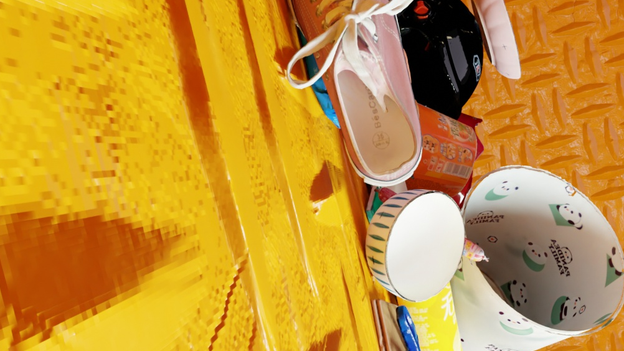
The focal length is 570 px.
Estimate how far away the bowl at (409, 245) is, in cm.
60.9
